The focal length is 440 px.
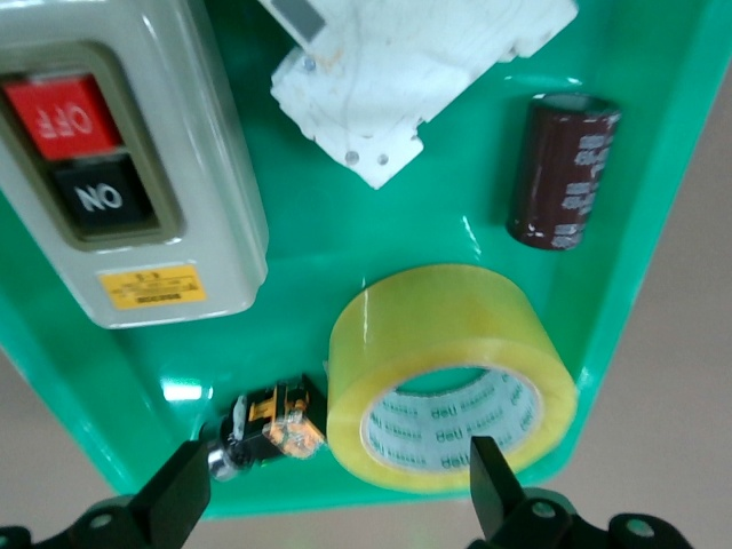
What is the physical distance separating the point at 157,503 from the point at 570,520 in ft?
0.336

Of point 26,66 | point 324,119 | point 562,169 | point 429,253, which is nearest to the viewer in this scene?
point 26,66

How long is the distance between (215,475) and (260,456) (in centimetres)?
2.5

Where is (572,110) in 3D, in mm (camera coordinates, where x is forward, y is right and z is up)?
(144, 66, 55)

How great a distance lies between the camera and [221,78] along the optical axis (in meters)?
0.140

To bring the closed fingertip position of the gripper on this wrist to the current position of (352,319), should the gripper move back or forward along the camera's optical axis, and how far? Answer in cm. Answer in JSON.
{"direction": "forward", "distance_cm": 3.9}

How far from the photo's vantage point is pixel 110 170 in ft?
0.374

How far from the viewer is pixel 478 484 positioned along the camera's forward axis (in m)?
0.137

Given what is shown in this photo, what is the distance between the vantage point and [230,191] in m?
0.134

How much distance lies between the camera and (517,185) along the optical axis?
0.166 meters

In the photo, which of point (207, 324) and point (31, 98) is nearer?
point (31, 98)

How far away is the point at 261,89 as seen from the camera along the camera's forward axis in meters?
0.153

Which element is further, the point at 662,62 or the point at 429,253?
the point at 429,253

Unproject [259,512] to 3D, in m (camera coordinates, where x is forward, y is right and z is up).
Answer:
(0.274, -0.069, -0.145)

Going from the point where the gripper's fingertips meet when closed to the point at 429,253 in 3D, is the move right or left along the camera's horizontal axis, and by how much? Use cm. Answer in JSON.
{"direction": "right", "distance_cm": 3.7}

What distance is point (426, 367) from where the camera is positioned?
0.568 ft

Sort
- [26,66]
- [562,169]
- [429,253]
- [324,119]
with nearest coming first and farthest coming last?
[26,66]
[324,119]
[562,169]
[429,253]

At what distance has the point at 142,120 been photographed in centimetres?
11.0

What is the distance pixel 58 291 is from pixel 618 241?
22.9 cm

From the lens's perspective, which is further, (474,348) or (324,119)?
(474,348)

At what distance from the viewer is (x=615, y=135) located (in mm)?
160

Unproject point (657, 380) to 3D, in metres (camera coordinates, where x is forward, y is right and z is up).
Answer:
(0.265, 0.174, -0.061)

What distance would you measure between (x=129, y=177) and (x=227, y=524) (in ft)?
1.045

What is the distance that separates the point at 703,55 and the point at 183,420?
286mm

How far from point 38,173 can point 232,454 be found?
169 millimetres

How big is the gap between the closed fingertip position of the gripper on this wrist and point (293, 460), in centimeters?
13.3

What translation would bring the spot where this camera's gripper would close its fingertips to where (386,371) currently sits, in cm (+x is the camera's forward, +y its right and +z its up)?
(1.0, 1.7, 2.6)
